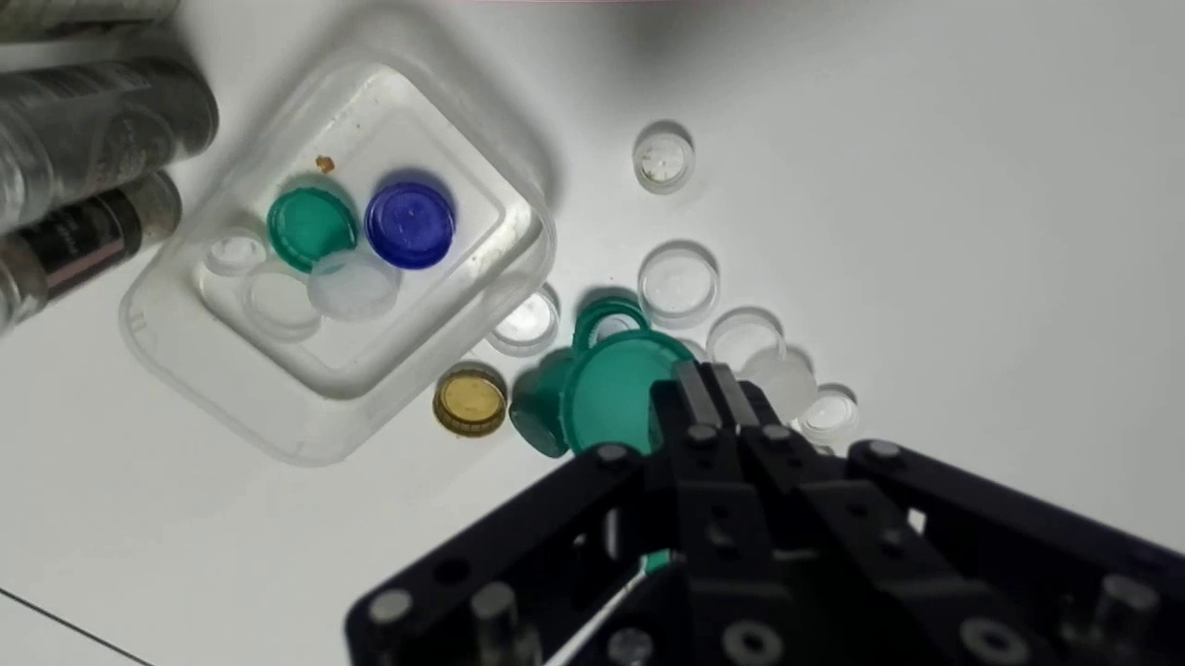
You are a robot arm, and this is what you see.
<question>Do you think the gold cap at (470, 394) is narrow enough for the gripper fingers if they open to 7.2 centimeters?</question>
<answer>yes</answer>
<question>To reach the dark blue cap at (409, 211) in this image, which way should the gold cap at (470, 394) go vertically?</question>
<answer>up</answer>
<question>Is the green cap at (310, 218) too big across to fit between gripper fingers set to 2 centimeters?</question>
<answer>yes</answer>
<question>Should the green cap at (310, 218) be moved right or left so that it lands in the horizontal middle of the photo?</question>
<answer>right</answer>
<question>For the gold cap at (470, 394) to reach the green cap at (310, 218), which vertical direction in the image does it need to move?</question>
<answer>up</answer>
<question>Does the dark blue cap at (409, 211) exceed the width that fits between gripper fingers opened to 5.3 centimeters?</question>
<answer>no</answer>
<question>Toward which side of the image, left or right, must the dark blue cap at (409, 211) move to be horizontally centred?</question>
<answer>right</answer>
